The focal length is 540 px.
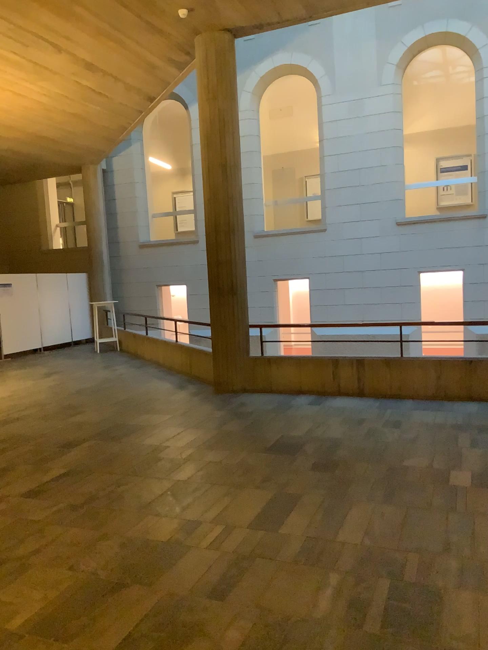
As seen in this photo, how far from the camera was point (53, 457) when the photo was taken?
4.78m

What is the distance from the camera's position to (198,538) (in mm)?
3256

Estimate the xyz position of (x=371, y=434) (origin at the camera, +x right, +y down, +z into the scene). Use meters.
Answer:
(1.18, 1.08, 4.99)

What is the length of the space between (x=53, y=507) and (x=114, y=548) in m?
0.83

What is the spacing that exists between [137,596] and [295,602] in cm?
78

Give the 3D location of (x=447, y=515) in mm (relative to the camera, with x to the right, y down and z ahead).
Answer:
(1272, 1230, 3361)

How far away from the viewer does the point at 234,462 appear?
453cm

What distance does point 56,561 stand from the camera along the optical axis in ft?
10.1

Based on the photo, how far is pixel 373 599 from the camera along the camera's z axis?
256 cm

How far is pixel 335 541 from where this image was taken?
3.13 metres

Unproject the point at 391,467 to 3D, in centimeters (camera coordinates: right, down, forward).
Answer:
(115, 116, 418)

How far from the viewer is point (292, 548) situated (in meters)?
3.08

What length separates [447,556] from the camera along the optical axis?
2.91 meters

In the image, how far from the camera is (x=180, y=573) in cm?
287
